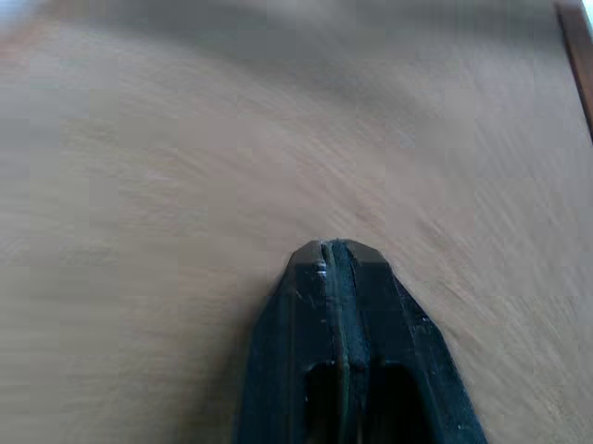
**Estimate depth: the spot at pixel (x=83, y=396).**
~0.095 m

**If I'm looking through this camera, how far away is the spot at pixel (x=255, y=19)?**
~0.194 m

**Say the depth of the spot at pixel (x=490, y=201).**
~0.143 m

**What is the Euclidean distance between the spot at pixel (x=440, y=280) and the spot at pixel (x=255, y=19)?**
~0.163 m

